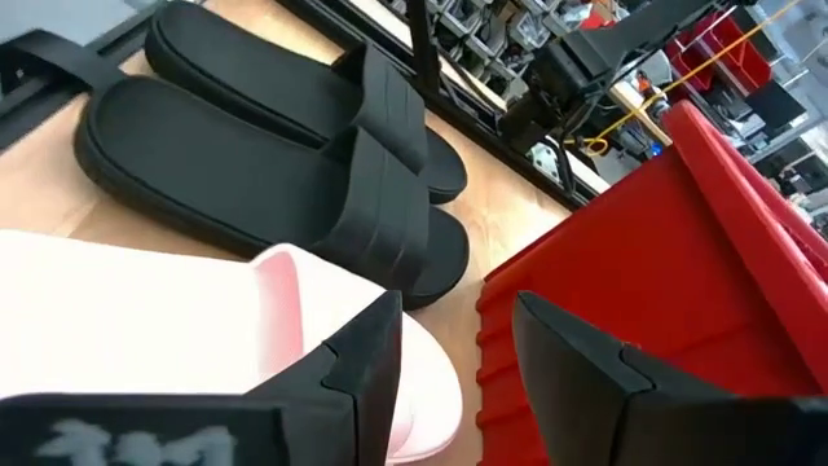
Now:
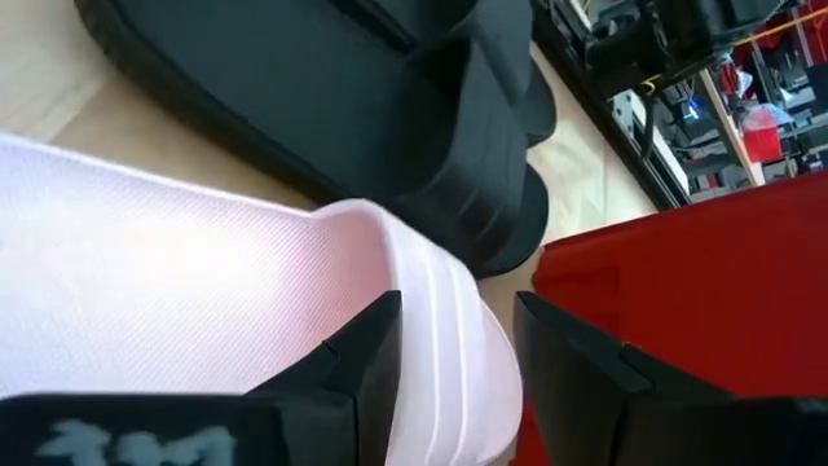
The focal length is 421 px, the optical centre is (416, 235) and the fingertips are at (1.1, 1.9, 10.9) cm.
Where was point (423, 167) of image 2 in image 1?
[333, 221]
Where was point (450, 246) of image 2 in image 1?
[371, 276]
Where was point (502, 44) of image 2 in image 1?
[392, 126]
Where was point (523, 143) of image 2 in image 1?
[423, 193]
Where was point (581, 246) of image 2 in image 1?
[509, 269]
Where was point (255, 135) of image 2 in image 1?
[204, 218]
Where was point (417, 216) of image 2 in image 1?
[334, 255]
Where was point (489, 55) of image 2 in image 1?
[379, 135]
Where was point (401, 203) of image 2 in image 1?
[317, 246]
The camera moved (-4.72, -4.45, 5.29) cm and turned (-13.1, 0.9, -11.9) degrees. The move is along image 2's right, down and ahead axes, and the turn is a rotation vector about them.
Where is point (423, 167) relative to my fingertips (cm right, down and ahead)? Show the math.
Match in image 1: (333, 221)
Lens distortion: small
With the camera's turn undone = (333, 221) rotated by (13.1, -0.9, 11.9) degrees = (338, 104)
Shift in x = 338 − 423 = -85 px
Pixels from centre = 338 − 416 = -78 px
Depth = (focal length × move right − pixels from centre × move ahead) ÷ shift = (421 × (-4.72) − (-78) × 5.29) ÷ (-85) = (-1987.12 − (-412.62)) ÷ (-85) = -1574.5 ÷ (-85) = 18.5 cm
Right of the camera = (x − centre x) × depth ÷ focal length = (423 − 416) × 18.5 ÷ 421 = 0.3 cm
Down from the camera = (y − centre y) × depth ÷ focal length = (167 − 235) × 18.5 ÷ 421 = -3.0 cm
From the fingertips = (right, down, depth) − fingertips = (0.3, -3.0, 18.5) − (1.1, 1.9, 10.9) = (-0.8, -4.9, 7.6) cm
Would closing now pinch that exact spot? no
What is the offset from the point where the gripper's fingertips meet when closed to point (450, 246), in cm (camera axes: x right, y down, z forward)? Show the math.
Match in image 1: (371, 276)
Lens distortion: small
With the camera's turn undone = (371, 276) rotated by (13.1, -0.9, 11.9) degrees = (367, 169)
Shift in x = 367 − 450 = -83 px
Pixels from centre = 367 − 416 = -49 px
Depth = (focal length × move right − pixels from centre × move ahead) ÷ shift = (421 × (-4.72) − (-49) × 5.29) ÷ (-83) = (-1987.12 − (-259.21)) ÷ (-83) = -1727.91 ÷ (-83) = 20.8 cm
Right of the camera = (x − centre x) × depth ÷ focal length = (450 − 416) × 20.8 ÷ 421 = 1.7 cm
Down from the camera = (y − centre y) × depth ÷ focal length = (246 − 235) × 20.8 ÷ 421 = 0.5 cm
From the fingertips = (right, down, depth) − fingertips = (1.7, 0.5, 20.8) − (1.1, 1.9, 10.9) = (0.6, -1.4, 9.9) cm
Would closing now pinch that exact spot? no
